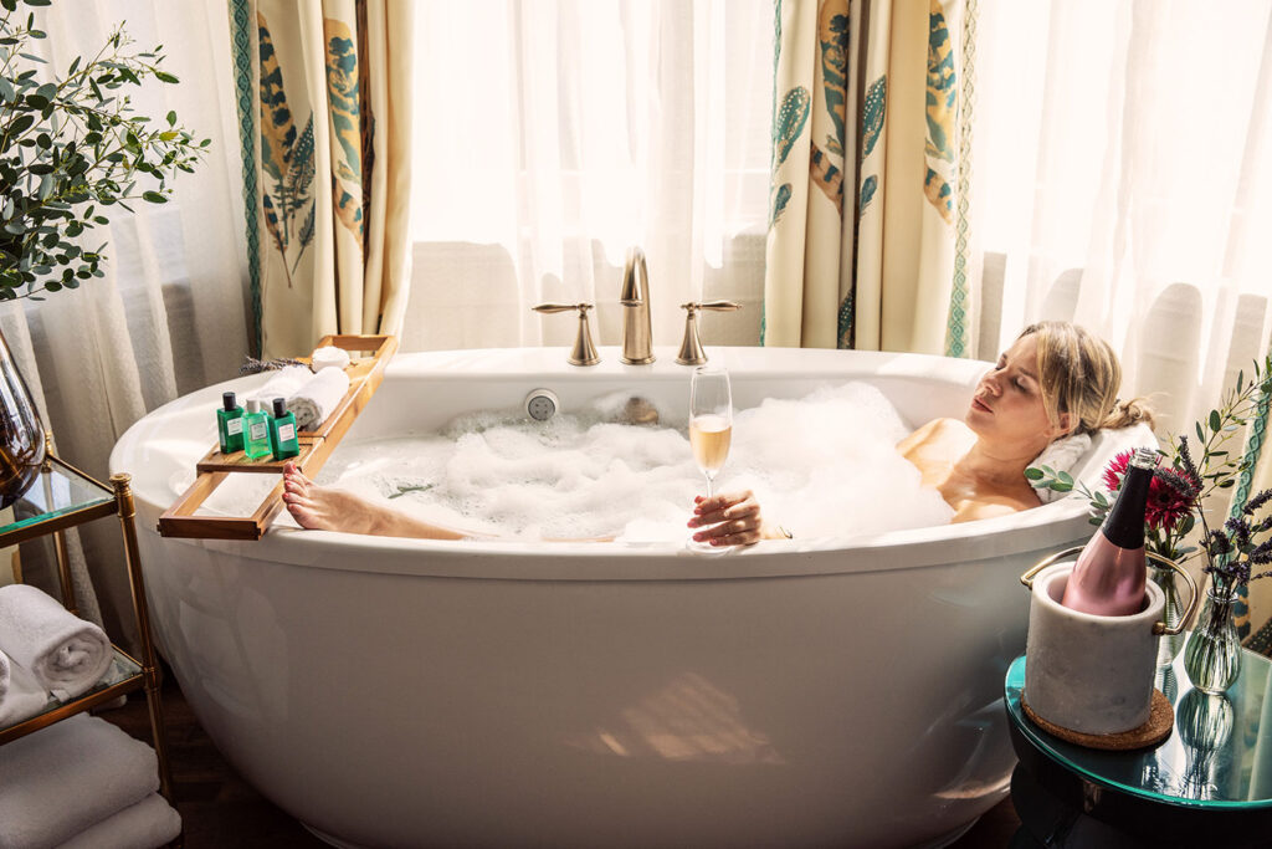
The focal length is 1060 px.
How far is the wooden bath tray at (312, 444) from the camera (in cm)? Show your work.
Endpoints: (372, 335), (197, 538)
True size ≈ 38.9 cm
Size in pixels = √((372 − 197)² + (538 − 335)²) = 268 px
Distance from the camera = focal length × true size / size in pixels = 1060 × 38.9 / 268 = 153.9 cm
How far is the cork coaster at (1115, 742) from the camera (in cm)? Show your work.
Endpoints: (1026, 717), (1172, 707)
True size ≈ 18.0 cm
Size in pixels = √((1172 − 1026)² + (717 − 707)²) = 146 px
Distance from the camera = focal length × true size / size in pixels = 1060 × 18.0 / 146 = 130.7 cm
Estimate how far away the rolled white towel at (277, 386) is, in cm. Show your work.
Endpoints: (248, 399), (313, 373)
True size ≈ 12.1 cm
Size in pixels = √((313 − 248)² + (399 − 373)²) = 70 px
Distance from the camera = focal length × true size / size in pixels = 1060 × 12.1 / 70 = 183.2 cm
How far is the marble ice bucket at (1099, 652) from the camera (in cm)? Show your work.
Endpoints: (1073, 549), (1073, 733)
True size ≈ 22.3 cm
Size in pixels = 733 − 549 = 184 px
Distance from the camera = focal length × true size / size in pixels = 1060 × 22.3 / 184 = 128.5 cm
